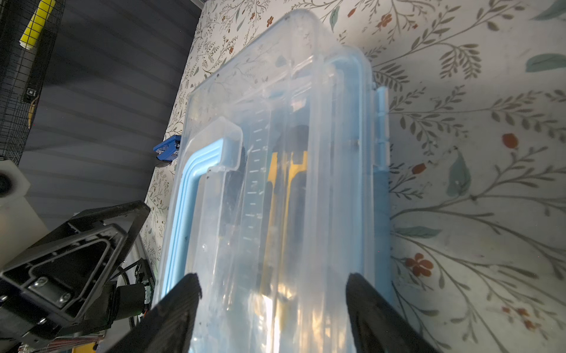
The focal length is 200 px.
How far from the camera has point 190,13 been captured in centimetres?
64.7

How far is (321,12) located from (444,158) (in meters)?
0.232

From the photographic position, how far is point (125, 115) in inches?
23.71

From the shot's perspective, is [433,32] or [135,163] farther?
[135,163]

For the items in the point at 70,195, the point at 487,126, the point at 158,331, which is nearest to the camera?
the point at 158,331

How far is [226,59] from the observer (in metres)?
0.437

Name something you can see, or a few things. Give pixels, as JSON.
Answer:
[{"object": "black-and-yellow screwdriver", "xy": [287, 183]}]

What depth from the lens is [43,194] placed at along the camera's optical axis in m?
0.528

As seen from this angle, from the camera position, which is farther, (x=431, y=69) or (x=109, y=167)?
(x=109, y=167)

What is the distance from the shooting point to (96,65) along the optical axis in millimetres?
534

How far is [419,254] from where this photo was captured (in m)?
0.147

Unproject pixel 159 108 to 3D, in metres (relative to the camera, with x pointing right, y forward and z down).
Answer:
(-0.375, 0.657, -0.198)

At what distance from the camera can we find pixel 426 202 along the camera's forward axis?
15.0 cm

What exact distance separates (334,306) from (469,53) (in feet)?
0.640

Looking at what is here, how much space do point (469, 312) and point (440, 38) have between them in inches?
7.56

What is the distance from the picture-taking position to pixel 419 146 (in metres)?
0.160

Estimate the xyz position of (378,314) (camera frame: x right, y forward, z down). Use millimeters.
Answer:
(36, 67, 45)

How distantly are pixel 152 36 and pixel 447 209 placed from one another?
0.784m
